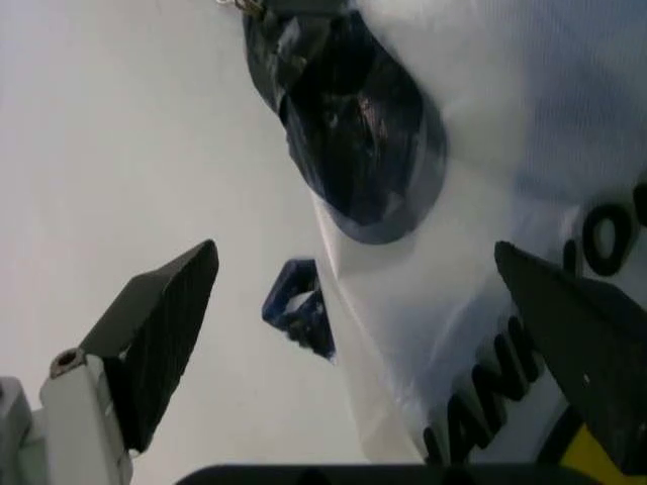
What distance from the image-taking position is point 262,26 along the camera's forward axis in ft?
0.493

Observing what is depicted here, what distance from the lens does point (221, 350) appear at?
0.916ft

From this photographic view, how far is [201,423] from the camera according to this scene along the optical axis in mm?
337

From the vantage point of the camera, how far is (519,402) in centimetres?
11.9

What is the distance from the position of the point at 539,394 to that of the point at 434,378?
0.120 feet

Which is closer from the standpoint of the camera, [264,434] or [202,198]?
[202,198]

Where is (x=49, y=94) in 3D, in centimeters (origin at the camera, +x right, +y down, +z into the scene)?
(-22.8, -9.5, 27.2)

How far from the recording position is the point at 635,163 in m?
0.108

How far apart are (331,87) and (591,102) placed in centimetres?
9.1

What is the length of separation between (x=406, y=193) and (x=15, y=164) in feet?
1.321

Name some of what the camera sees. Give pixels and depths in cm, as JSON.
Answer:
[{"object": "bag", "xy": [485, 252], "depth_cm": 12.8}, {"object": "bunched dark blue handles", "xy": [354, 130], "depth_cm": 13.6}]

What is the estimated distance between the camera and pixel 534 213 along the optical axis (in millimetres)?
126

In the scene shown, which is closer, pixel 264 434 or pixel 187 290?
pixel 187 290

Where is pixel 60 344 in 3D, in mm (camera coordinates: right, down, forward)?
(-351, 100, 437)

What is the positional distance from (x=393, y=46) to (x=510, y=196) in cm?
6.5

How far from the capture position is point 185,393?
331 millimetres

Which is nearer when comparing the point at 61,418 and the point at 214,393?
the point at 61,418

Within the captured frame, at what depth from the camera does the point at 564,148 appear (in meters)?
0.116
